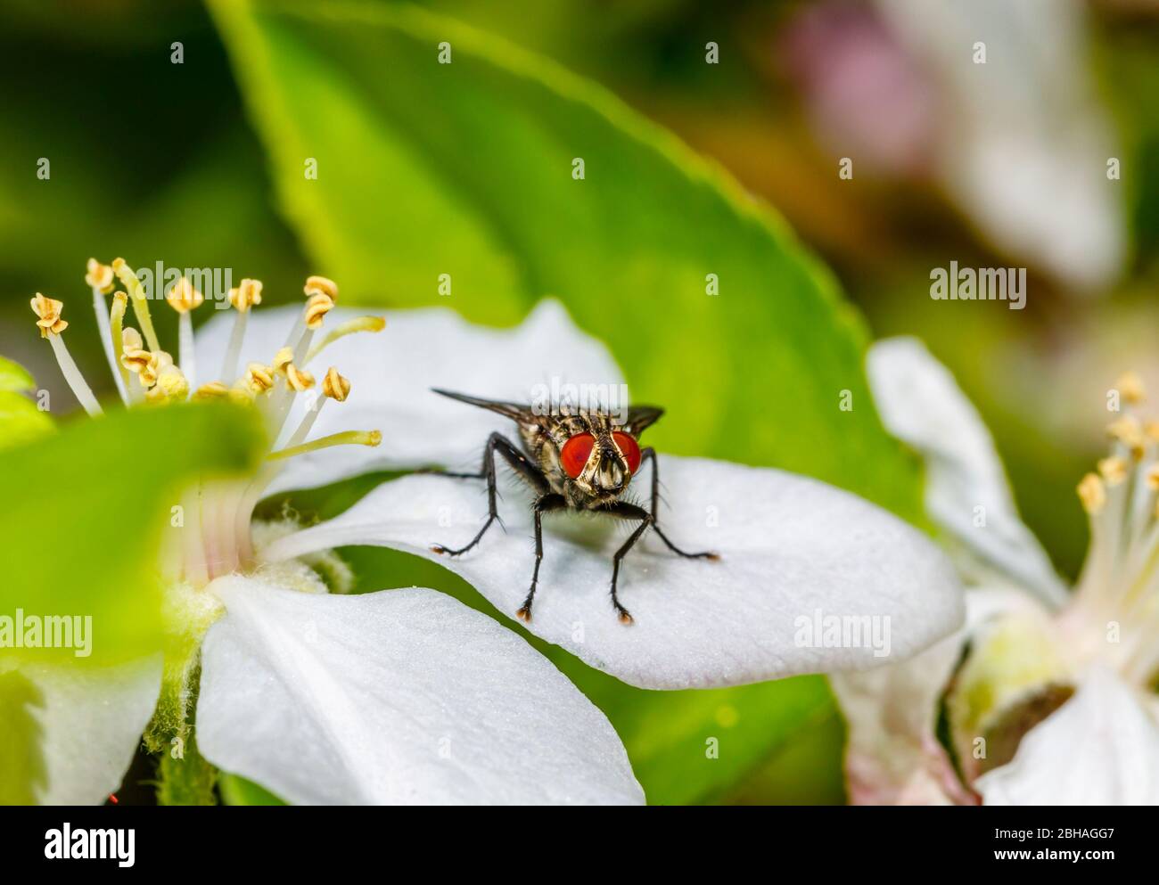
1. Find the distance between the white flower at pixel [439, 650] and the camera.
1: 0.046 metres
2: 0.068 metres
2: 0.068 metres
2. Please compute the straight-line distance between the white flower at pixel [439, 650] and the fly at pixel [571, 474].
0.009 metres
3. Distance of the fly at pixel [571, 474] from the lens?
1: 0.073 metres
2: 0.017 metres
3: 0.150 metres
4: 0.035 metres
1: 0.073 metres
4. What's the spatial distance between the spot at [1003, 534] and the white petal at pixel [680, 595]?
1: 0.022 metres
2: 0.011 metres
1: 0.022 metres
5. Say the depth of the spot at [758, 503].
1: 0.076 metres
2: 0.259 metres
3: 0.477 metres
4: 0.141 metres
1: 0.076 metres
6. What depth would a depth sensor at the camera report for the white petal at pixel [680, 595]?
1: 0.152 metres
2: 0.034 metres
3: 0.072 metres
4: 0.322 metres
3: 0.072 metres
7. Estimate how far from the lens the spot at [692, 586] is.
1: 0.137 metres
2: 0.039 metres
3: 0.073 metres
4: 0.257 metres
3: 0.073 metres
